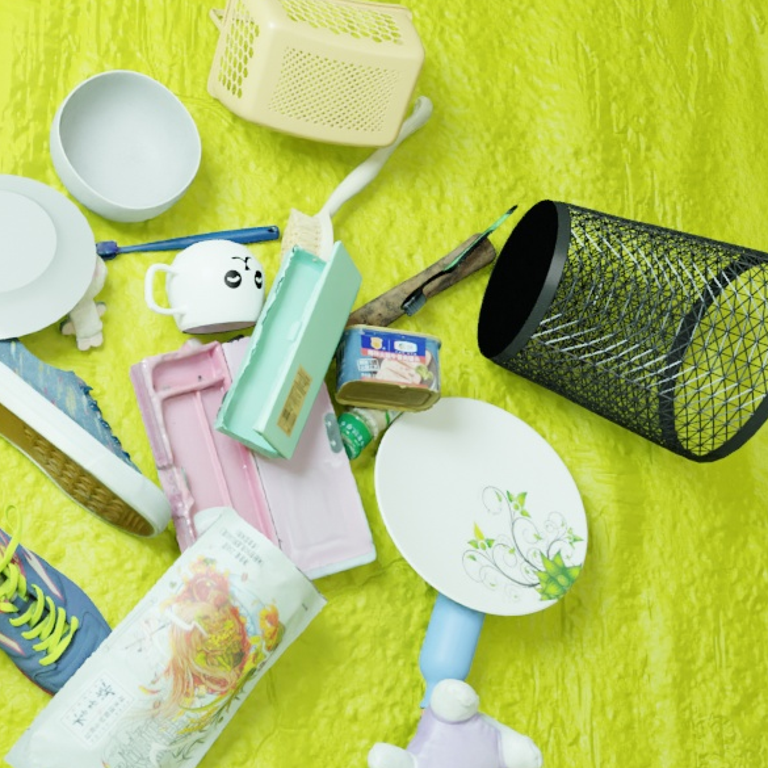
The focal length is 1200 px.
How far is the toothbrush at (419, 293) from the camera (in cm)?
120.3
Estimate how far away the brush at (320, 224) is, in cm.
119.0
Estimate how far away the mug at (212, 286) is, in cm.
107.7
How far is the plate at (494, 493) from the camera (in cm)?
116.2
